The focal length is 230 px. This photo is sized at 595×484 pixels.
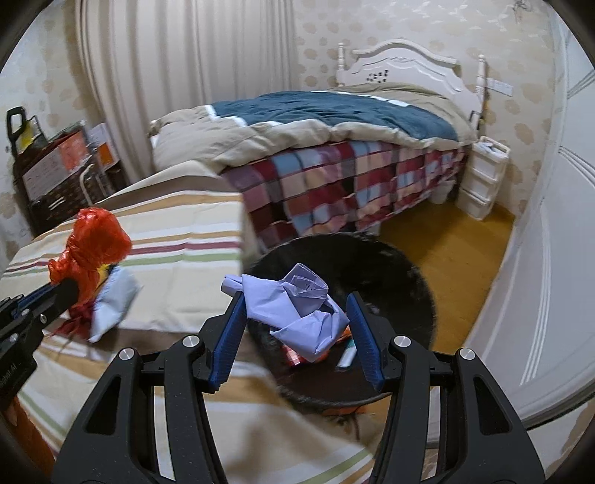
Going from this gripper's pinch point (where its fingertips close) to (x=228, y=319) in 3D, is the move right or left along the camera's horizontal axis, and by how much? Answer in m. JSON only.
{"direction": "left", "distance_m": 0.031}

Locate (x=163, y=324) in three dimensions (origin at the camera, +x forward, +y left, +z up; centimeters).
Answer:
(17.6, 12.5, -7.8)

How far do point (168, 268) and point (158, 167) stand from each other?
43.1 cm

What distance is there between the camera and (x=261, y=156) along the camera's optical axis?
499 millimetres

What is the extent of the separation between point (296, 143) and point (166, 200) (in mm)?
336

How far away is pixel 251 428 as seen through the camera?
0.388ft

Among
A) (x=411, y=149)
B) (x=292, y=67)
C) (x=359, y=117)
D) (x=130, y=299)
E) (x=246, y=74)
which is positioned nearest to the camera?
(x=130, y=299)

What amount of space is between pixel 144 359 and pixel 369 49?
2593mm

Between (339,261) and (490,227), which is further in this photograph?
(490,227)

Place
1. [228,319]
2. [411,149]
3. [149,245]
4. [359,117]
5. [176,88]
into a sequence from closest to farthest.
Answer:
[228,319]
[149,245]
[359,117]
[411,149]
[176,88]

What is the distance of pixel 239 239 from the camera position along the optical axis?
0.27 metres

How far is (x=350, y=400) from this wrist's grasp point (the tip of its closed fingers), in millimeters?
152

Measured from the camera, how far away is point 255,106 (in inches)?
38.03

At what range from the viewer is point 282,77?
6.396ft

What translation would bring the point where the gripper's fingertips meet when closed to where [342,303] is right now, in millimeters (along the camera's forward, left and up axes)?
(269, -79, -77)

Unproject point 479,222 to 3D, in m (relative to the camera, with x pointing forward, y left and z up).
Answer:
(1.299, -1.327, 0.130)

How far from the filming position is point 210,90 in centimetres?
157.1

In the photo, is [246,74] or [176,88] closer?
[176,88]

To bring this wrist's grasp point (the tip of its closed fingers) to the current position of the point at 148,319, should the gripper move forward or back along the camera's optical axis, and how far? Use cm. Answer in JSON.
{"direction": "forward", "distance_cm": 5.1}

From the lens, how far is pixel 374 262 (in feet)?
1.22

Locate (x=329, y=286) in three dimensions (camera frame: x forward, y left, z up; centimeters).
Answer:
(40.6, -5.7, -8.3)

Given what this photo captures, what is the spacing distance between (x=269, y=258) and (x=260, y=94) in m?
2.19

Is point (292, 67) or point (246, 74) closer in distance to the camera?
point (246, 74)

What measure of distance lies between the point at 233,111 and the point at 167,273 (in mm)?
987

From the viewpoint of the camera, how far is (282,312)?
10.6cm

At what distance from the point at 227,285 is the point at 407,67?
7.426ft

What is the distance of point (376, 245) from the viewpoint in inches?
14.09
